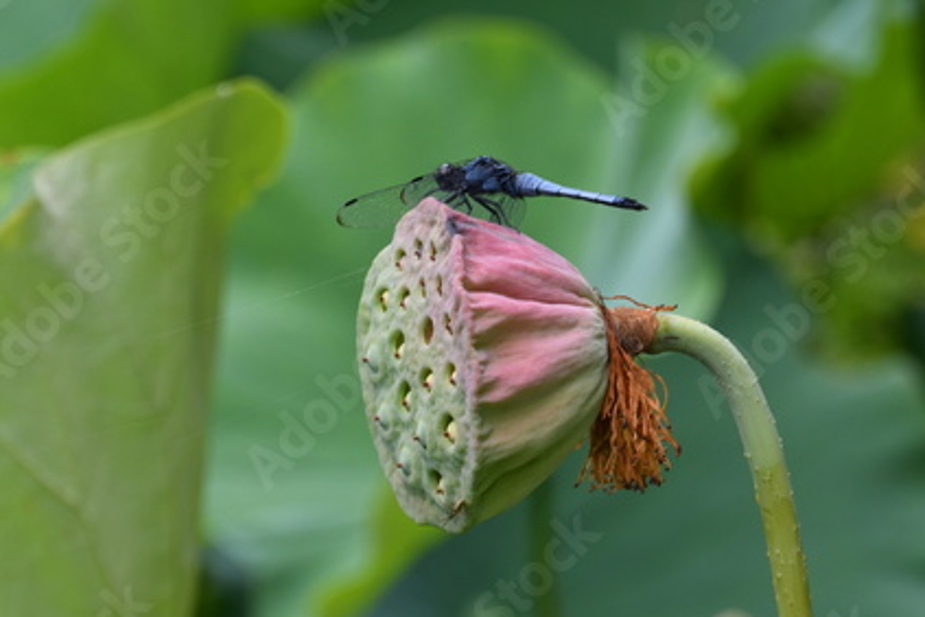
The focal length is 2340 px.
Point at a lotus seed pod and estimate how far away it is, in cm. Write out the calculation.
Pixel: (473, 362)
Edges: (469, 217), (473, 524)
Span in the image = √((473 − 469)² + (524 − 217)²) = 307 px
Real span ≈ 7.0 cm
Distance = focal length × real span / span in the image = 2340 × 7.0 / 307 = 53.4 cm
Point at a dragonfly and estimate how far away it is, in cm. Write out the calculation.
Pixel: (469, 193)
Edges: (337, 211), (644, 204)
Span in the image = √((644 − 337)² + (211 − 204)²) = 307 px
Real span ≈ 7.5 cm
Distance = focal length × real span / span in the image = 2340 × 7.5 / 307 = 57.2 cm
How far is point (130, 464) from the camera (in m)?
0.782
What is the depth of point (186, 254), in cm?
81.5
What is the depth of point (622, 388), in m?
0.550
